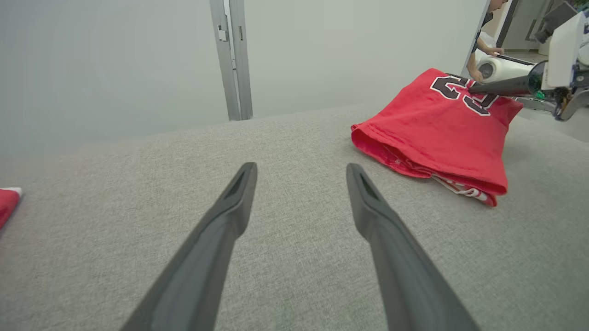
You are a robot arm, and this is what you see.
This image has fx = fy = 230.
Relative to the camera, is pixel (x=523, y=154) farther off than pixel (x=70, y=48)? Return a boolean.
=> false
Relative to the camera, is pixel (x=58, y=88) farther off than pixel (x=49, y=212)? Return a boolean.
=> true
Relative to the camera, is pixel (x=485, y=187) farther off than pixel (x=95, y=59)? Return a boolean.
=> false
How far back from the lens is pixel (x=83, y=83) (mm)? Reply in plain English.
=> Pixel (x=83, y=83) sits about 528mm away.
